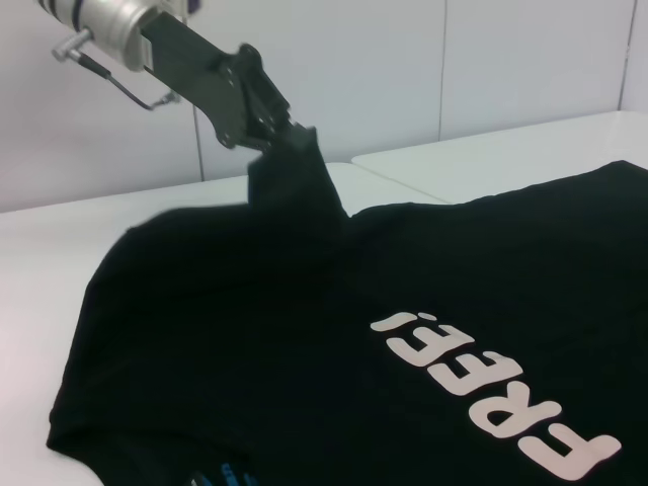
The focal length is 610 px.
depth of the surface at 600,425 ... 33.0 cm
camera depth of the surface at 215,284 ... 47.6 cm
camera-to-surface at 350,257 distance ... 53.5 cm
straight-line distance the surface at 356,241 to the surface at 215,284 ... 14.7 cm
